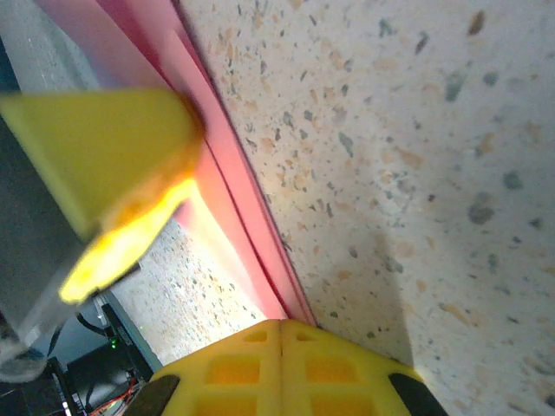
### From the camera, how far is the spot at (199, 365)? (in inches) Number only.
2.7

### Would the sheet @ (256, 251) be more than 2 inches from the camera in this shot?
yes

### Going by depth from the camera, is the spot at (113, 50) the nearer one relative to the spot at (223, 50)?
no

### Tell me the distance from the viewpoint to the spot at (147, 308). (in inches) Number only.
10.0

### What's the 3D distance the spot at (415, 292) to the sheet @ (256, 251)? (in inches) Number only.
1.8

